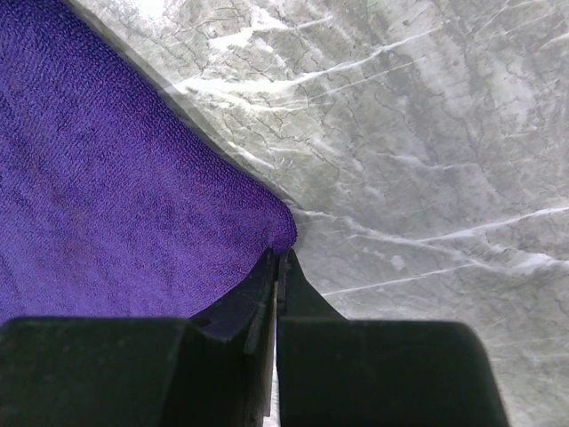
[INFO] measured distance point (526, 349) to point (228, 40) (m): 0.21
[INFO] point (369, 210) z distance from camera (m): 0.13
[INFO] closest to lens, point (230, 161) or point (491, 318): point (230, 161)
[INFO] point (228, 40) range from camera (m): 0.10
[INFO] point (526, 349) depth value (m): 0.18
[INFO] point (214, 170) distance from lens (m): 0.12
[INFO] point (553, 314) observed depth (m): 0.17
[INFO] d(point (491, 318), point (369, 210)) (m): 0.09
